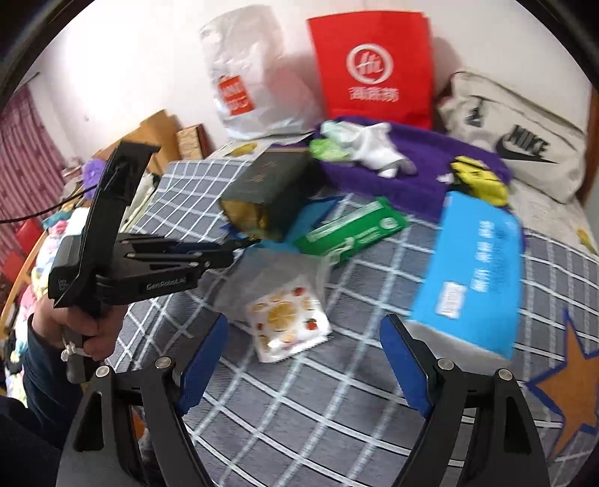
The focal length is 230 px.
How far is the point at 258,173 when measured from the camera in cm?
26.5

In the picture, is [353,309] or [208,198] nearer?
[353,309]

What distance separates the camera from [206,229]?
1.029 feet

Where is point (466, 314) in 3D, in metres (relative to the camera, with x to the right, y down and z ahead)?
(0.107, 0.039, 0.121)

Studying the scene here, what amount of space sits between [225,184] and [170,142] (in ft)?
2.258

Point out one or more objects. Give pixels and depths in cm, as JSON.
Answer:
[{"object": "fruit-print packet", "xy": [286, 322], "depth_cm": 19.1}]

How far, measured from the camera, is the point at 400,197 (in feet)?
0.837

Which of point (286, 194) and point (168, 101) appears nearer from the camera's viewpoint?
point (286, 194)

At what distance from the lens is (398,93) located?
1.078 ft

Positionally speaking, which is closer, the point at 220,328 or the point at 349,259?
the point at 220,328

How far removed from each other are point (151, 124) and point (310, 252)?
91.5cm

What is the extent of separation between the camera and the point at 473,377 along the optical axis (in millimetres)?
60

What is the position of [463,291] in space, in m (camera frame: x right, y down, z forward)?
(0.110, 0.025, 0.131)

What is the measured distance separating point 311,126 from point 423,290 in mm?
455

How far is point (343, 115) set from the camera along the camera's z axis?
16.46 inches

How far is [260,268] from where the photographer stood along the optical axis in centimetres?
25.2

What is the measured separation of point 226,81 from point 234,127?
138 mm

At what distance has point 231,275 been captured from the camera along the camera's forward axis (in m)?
0.252
